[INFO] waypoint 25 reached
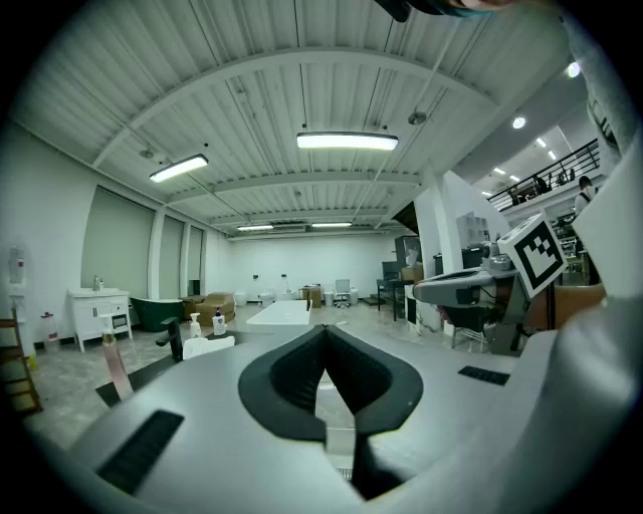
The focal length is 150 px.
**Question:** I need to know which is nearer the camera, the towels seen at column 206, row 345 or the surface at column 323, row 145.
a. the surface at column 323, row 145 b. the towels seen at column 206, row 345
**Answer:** b

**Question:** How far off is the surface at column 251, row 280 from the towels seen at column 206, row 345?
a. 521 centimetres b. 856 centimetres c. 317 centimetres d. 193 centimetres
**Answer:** a

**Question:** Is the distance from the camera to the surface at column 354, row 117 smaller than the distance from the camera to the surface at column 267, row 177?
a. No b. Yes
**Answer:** b

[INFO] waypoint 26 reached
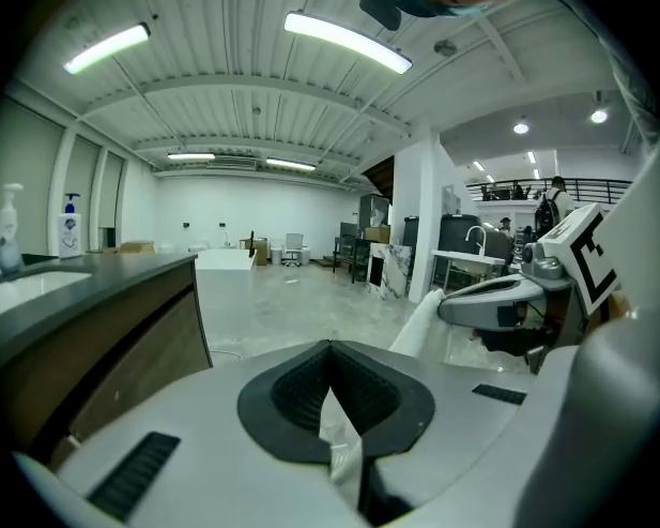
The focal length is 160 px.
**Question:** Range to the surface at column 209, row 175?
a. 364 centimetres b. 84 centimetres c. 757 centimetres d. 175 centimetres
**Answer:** a

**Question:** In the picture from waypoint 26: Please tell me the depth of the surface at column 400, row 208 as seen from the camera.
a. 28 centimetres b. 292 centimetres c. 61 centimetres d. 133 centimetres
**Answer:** b

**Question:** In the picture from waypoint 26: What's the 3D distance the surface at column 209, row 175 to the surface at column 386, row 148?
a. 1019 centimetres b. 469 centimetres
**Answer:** b

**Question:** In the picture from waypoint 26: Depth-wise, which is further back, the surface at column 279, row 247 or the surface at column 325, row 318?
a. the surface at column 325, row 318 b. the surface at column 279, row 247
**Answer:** b

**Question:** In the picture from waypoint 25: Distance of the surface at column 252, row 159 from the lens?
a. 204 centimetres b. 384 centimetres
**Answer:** a

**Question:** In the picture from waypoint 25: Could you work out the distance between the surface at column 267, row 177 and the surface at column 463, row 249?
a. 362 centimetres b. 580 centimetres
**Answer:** a

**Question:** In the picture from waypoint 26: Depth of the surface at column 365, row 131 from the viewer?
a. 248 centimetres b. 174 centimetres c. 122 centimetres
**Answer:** a

